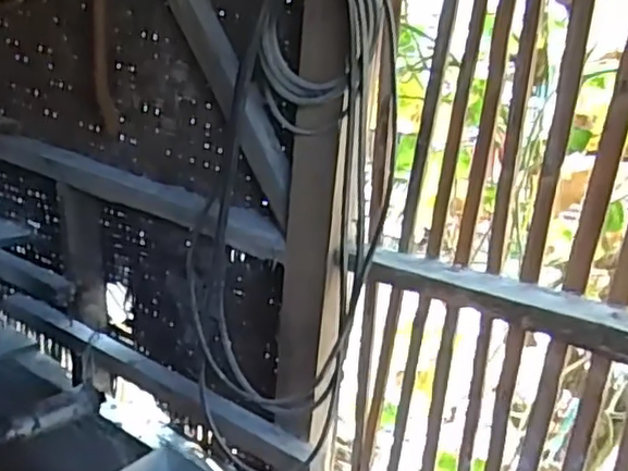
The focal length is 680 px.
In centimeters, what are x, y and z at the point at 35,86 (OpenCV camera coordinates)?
(-62.1, -33.2, 150.7)

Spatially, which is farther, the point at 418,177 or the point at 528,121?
the point at 418,177

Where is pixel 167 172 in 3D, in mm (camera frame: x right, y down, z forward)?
(-291, -125, 1346)

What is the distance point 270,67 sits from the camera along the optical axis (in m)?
1.026

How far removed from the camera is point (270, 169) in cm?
113.7

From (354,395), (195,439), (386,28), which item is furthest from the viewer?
(195,439)

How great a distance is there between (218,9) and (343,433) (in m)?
0.787

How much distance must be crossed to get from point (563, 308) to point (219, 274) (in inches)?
23.24

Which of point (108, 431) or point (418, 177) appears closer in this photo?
point (418, 177)

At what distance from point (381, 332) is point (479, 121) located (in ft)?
1.275

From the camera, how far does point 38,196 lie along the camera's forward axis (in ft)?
5.269

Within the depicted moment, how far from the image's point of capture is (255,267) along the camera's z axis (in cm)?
128.8

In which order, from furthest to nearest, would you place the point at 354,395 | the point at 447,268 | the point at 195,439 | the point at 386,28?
1. the point at 195,439
2. the point at 354,395
3. the point at 447,268
4. the point at 386,28

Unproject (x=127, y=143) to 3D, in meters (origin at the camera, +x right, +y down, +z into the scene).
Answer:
(-0.380, -0.188, 1.384)

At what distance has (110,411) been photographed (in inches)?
62.63

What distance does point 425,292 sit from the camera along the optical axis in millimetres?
1096

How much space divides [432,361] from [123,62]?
822mm

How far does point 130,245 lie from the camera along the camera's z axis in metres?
1.479

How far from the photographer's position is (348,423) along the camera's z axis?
1.250m

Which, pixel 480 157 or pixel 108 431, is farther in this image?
pixel 108 431

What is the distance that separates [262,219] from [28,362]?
0.902 metres

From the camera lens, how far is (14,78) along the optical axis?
1.533 m

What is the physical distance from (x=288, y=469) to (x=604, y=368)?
0.539 metres
